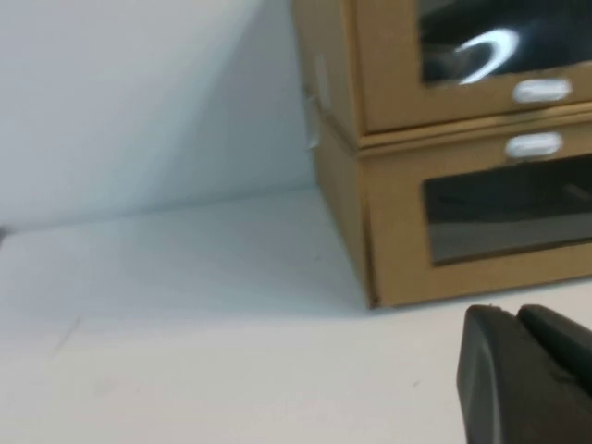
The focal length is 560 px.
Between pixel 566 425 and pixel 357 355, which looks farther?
pixel 357 355

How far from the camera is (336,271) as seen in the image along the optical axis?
493 mm

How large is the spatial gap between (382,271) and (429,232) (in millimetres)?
45

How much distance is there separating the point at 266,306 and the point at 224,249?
123 mm

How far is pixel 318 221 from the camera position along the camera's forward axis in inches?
23.35

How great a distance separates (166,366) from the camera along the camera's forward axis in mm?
398

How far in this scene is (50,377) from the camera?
403 mm

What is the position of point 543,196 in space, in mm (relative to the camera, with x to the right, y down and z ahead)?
(186, -24, 415)

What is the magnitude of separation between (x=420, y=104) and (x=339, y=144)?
3.36 inches

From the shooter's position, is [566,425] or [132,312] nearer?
[566,425]

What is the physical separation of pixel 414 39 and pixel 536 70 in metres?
0.09

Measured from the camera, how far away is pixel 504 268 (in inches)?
16.69

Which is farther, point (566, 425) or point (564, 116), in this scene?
point (564, 116)

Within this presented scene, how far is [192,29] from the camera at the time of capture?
59.4 centimetres

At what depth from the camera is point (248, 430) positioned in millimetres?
334

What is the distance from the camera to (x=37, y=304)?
0.50 meters

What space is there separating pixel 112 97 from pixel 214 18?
0.14 metres

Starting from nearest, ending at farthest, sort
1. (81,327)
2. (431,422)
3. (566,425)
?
(566,425) → (431,422) → (81,327)

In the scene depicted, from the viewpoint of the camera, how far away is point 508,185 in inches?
16.05

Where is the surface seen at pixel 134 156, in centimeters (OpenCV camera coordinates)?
(-17.9, -8.4, 64.7)

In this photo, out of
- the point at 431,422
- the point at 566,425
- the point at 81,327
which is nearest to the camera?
the point at 566,425

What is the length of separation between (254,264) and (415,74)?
0.24 m

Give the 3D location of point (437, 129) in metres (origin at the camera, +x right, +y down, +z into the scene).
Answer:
(0.098, -0.066, 0.374)
